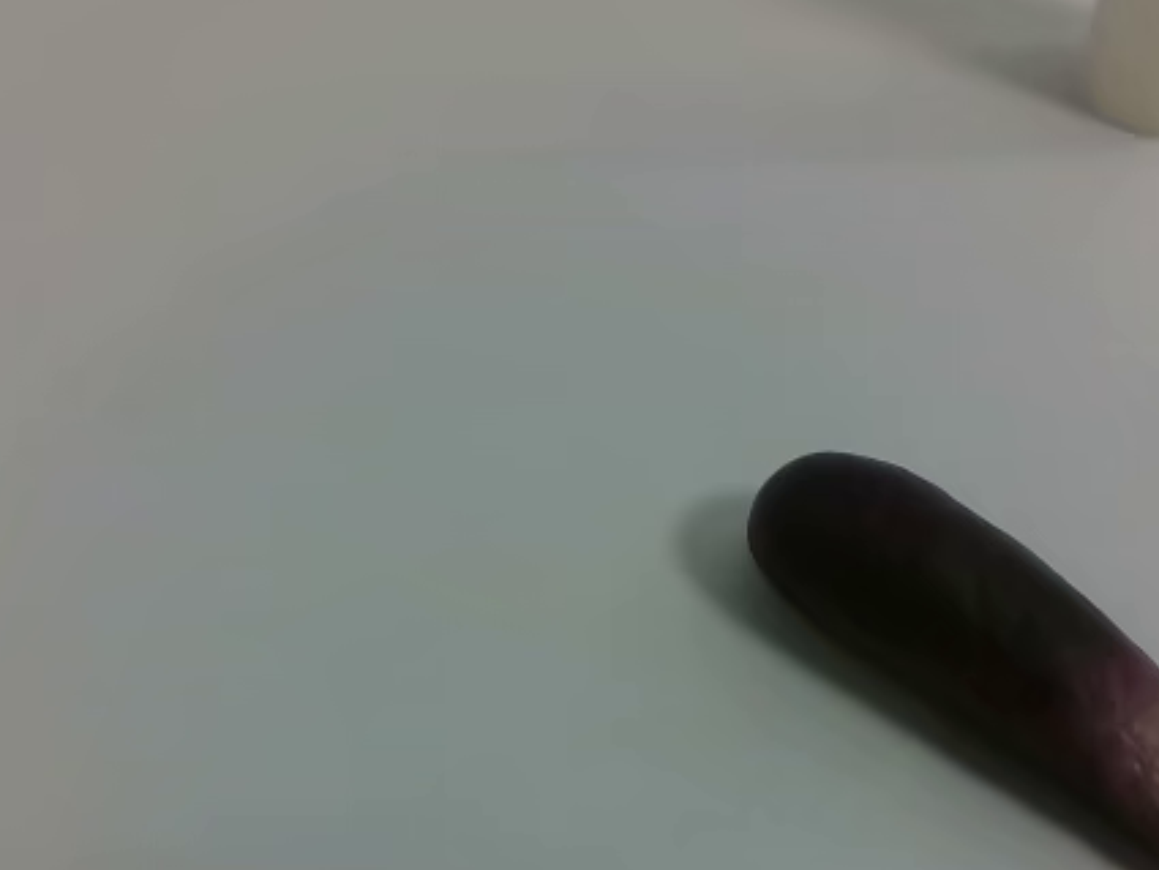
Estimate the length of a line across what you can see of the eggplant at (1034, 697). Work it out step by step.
True size ~ 3.8 cm
Endpoints: (1000, 745), (1098, 611)
Size in pixels = sqrt((1098 - 1000)**2 + (745 - 611)**2) = 166 px
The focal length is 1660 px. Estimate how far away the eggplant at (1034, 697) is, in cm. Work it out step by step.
Depth = focal length * true size / size in pixels = 1660 * 3.8 / 166 = 38.0 cm
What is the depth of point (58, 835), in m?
0.388
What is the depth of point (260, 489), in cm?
44.2
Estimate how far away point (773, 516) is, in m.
0.410
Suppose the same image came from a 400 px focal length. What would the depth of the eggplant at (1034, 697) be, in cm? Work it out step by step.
Depth = focal length * true size / size in pixels = 400 * 3.8 / 166 = 9.2 cm
